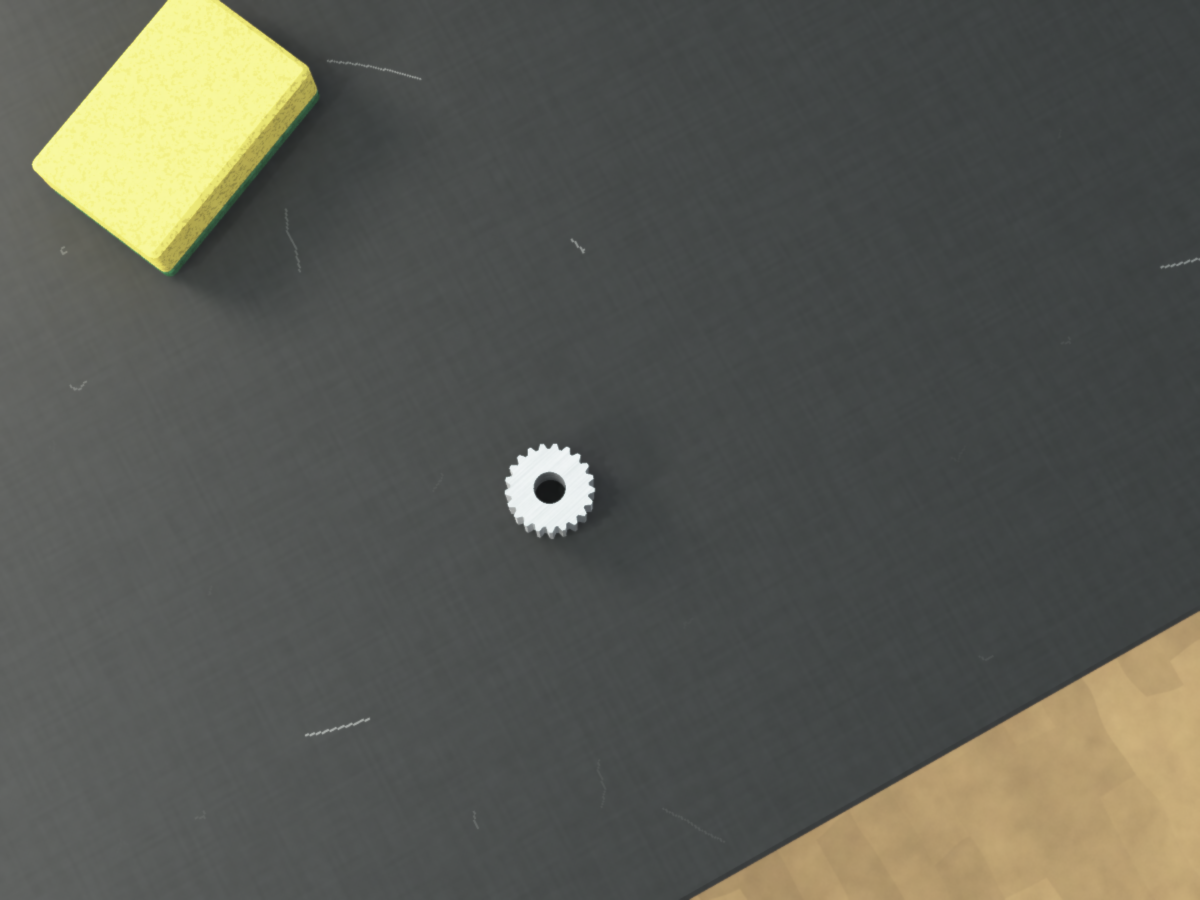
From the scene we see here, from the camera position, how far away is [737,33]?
69.5 cm

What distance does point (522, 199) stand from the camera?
68.4cm

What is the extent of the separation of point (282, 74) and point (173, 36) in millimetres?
41

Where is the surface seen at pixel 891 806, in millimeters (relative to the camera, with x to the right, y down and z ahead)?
(245, 300, 1574)

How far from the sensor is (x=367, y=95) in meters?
0.691

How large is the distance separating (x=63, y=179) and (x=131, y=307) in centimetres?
5.2

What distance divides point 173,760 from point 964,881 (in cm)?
105.0

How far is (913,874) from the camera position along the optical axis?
1.565 m

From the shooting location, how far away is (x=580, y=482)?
2.125 feet

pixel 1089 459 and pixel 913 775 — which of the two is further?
pixel 913 775

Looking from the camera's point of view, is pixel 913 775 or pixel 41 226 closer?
pixel 41 226

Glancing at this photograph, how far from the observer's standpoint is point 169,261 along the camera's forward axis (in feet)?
2.181

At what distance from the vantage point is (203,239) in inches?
26.76

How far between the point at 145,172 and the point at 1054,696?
3.686ft

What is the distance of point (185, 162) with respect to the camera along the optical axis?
0.657 meters

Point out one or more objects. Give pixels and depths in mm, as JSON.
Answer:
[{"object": "gear", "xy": [541, 472], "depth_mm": 648}]

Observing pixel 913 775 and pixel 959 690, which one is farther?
pixel 913 775

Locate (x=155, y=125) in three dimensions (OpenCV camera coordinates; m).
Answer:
(-0.156, -0.114, 0.659)
